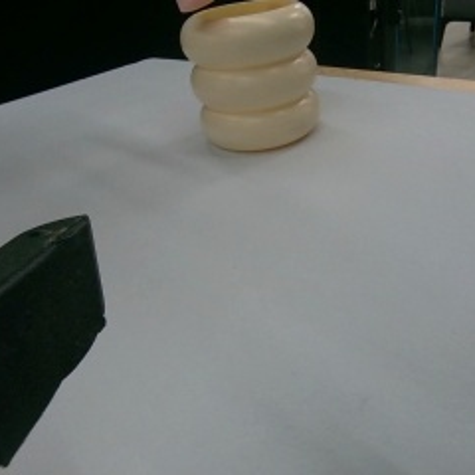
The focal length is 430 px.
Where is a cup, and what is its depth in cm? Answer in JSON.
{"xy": [254, 80], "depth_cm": 31.3}
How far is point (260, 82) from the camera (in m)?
0.314
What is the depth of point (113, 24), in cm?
84.7
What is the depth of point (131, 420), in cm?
16.1
